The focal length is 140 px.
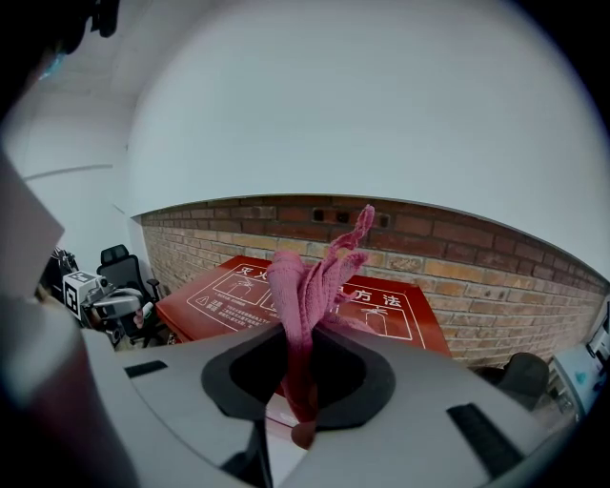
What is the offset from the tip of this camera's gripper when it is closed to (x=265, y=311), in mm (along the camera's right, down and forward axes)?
(-38, 22, 51)

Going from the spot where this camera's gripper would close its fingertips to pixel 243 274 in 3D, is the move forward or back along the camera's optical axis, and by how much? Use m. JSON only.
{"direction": "forward", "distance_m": 0.125}

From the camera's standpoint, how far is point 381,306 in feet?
0.520

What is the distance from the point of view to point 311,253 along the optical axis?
489 mm

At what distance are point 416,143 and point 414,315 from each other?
1.028 ft

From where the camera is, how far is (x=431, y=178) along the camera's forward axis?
0.215 m

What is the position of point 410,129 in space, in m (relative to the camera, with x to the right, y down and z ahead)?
(0.215, -0.239, 0.203)

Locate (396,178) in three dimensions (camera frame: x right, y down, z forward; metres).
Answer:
(0.184, -0.135, 0.241)

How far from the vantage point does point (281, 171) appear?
0.320 metres

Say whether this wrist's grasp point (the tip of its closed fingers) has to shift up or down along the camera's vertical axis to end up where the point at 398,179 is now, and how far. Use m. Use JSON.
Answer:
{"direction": "up", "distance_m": 0.186}

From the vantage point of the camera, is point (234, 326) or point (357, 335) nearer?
point (357, 335)

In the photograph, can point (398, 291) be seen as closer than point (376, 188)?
Yes

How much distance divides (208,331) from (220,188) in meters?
0.418

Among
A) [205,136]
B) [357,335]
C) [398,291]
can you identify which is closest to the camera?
[357,335]

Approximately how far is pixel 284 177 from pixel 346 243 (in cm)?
27.7

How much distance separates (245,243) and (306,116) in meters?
0.499

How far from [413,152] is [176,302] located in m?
0.478

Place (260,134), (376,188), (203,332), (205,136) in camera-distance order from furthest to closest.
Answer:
(205,136) → (260,134) → (376,188) → (203,332)

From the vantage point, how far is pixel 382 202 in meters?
0.371

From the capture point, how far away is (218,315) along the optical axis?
14.5cm

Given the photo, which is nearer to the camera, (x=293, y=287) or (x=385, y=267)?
(x=293, y=287)

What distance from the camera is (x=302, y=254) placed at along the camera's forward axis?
50.2cm

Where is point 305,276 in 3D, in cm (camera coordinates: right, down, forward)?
(0.1, 2.1, 10.0)

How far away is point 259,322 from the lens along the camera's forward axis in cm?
14.1

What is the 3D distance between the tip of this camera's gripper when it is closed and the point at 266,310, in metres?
0.068

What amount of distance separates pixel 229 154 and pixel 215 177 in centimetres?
8.7

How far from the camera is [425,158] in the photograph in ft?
0.687
